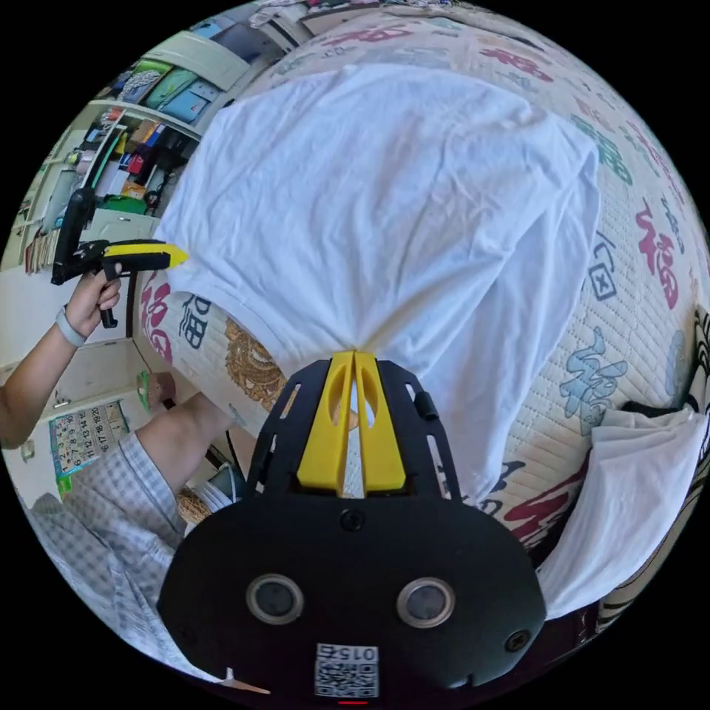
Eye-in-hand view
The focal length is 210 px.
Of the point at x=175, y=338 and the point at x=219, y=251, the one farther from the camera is the point at x=175, y=338.
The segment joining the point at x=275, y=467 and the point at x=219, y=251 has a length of 26.6 centimeters.
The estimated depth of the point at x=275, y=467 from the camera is 6.1 centimeters.
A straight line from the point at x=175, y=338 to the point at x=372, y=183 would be 35.1 centimeters long.
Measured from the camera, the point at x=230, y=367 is 22.8 centimeters away.
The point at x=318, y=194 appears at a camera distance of 15.4 centimeters.
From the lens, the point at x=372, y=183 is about 13.7 centimeters away.
